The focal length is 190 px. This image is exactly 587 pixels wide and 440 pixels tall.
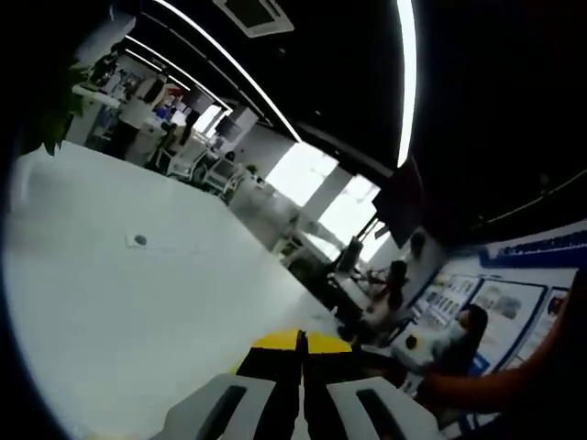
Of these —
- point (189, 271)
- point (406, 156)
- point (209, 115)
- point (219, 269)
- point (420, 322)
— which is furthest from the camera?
point (209, 115)

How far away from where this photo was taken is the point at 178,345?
0.253 meters

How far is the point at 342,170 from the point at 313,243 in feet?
11.083

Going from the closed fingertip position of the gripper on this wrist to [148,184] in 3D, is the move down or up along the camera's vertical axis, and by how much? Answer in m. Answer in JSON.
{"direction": "up", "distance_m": 0.281}

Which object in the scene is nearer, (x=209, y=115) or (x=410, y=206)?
(x=410, y=206)

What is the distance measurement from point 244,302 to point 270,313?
8.9 centimetres

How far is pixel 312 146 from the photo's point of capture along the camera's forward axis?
526.3 centimetres

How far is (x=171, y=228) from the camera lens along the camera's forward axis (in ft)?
1.724

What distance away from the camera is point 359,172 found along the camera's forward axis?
4785 mm

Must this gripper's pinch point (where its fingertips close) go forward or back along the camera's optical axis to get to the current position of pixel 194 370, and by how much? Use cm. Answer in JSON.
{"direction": "forward", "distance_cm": 10.9}

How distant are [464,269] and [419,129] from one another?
232.4cm

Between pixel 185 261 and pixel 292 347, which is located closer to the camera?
pixel 292 347

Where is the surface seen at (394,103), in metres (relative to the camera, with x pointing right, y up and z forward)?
(1.281, 1.917, 2.002)

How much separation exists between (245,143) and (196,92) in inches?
150.97

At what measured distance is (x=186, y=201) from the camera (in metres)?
0.779

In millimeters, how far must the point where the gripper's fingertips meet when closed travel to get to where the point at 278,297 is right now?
573

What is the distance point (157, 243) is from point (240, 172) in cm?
343.4

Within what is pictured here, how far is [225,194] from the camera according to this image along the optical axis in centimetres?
317.6

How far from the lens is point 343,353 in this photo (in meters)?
0.077

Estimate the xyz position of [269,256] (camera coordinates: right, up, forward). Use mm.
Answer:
(-172, -83, 964)

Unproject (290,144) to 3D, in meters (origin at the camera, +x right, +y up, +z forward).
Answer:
(-0.396, 2.867, 5.350)

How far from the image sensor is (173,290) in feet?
1.152

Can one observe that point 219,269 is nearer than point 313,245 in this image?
Yes

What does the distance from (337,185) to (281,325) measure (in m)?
4.842

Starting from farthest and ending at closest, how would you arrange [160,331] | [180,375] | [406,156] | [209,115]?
[209,115] → [406,156] → [160,331] → [180,375]

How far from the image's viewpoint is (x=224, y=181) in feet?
9.872

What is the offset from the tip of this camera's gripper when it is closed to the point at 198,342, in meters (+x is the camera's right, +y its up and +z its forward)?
(-0.196, -0.144, 0.168)
